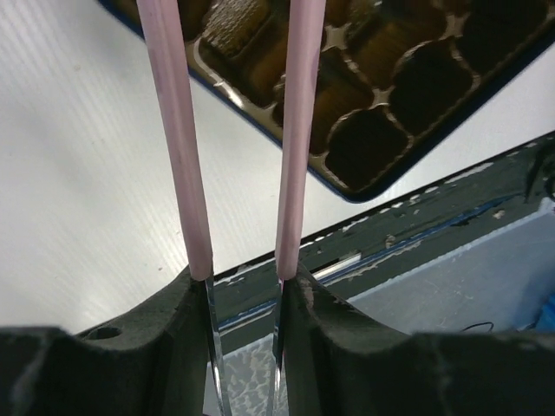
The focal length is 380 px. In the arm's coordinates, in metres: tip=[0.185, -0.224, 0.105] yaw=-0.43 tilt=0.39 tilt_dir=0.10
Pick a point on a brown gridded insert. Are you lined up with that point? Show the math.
Brown gridded insert: pixel (411, 51)
Going straight down, the gripper lands at: (191, 143)
Gap right in the image ≈ 0.100 m
Gap up in the image ≈ 0.055 m
Image right, in the arm's axes = (cos(yaw), sin(yaw)) = (cos(-0.43), sin(-0.43)) = (0.909, -0.417)
Image up, in the arm's axes = (-sin(yaw), cos(yaw)) = (0.417, 0.909)
Move = gap right × image right + gap up × image up = 0.100 × (0.909, -0.417) + 0.055 × (0.417, 0.909) = (0.114, 0.008) m
Target = tip + move = (0.185, -0.224) + (0.114, 0.008) = (0.299, -0.216) m
Length of the move = √(0.114² + 0.008²) = 0.114 m
Lined up (within 0.02 m)? 0.114 ≥ 0.02, so no
